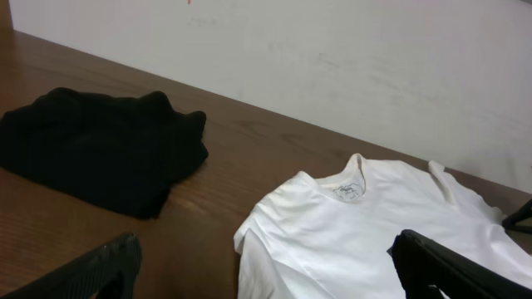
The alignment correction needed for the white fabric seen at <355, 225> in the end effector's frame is 5 inches to the right and 7 inches down.
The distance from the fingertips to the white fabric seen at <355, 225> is 12 inches.
